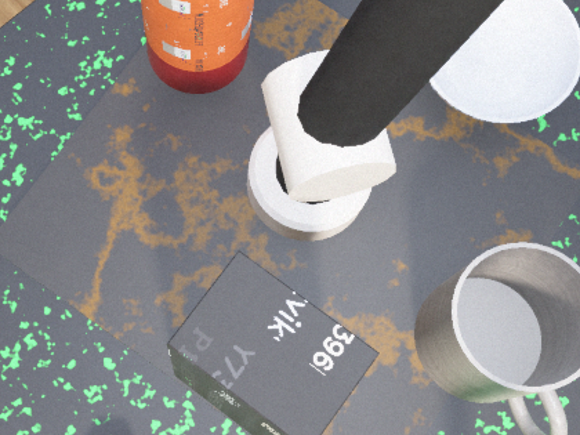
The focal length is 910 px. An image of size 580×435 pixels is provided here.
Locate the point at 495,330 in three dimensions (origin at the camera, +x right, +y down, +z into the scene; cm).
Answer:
(14.0, 7.9, 64.5)

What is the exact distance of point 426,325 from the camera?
2.006 ft

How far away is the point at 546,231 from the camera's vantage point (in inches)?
26.47

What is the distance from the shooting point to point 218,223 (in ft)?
2.134

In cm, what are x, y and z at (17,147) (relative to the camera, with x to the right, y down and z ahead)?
(-20.0, -5.2, 65.3)

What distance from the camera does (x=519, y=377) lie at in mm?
638

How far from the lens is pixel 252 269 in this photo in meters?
0.467

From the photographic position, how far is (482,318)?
2.121 feet

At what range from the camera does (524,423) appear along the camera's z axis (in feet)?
1.983

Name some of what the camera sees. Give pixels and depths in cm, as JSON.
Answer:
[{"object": "bowl", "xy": [515, 60], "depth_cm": 70.1}, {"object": "mug", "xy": [513, 332], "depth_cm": 64.6}, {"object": "box", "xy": [268, 358], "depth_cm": 45.6}]

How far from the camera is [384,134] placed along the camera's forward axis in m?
0.539
